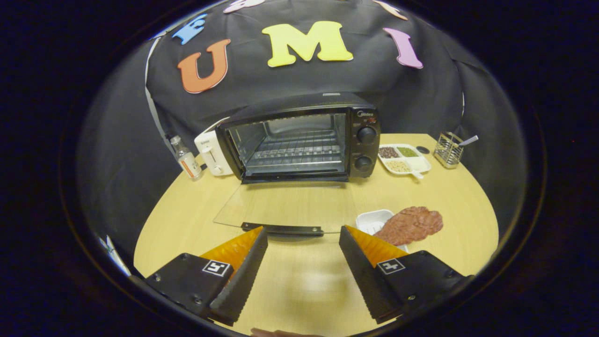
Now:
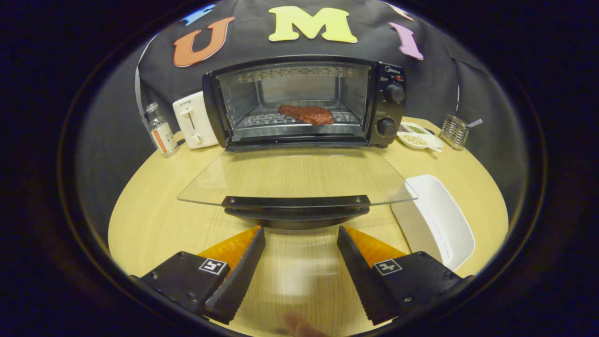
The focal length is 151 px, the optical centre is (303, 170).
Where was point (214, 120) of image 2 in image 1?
[230, 160]
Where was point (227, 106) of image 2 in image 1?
[238, 150]
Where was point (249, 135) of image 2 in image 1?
[258, 171]
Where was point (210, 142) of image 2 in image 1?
[229, 172]
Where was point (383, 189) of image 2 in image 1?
[353, 216]
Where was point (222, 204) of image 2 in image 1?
[240, 226]
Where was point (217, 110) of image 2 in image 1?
[231, 154]
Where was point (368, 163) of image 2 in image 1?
[346, 194]
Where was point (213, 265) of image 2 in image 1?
on the gripper
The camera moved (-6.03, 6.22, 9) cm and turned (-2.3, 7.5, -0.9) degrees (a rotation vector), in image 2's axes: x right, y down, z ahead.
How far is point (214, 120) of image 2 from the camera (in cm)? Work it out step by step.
Same point in image 1: (230, 160)
Lens distortion: too large to triangulate
Depth by eye ≈ 21.9 cm
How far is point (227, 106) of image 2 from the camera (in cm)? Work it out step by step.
Same point in image 1: (238, 150)
Lens distortion: too large to triangulate
Depth by eye ≈ 22.5 cm
